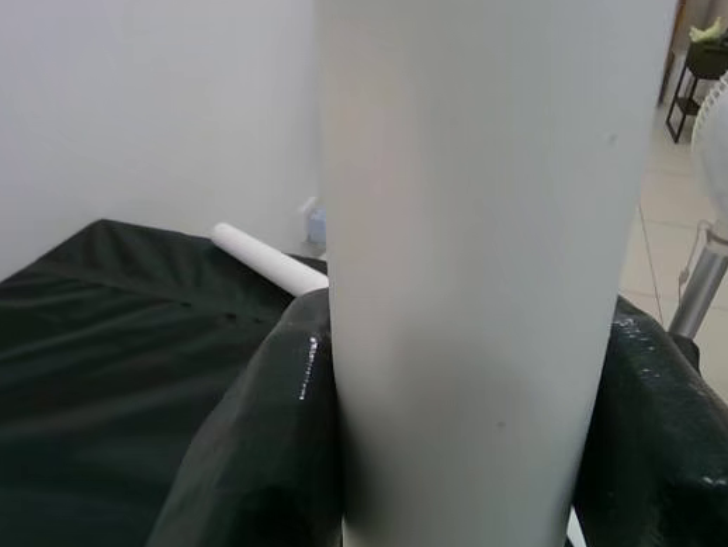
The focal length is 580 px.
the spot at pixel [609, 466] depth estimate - 66 millimetres.
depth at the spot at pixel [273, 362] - 70 millimetres.
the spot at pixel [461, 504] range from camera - 65 millimetres.
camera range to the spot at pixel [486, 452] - 62 millimetres.
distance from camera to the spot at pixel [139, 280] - 550 millimetres.
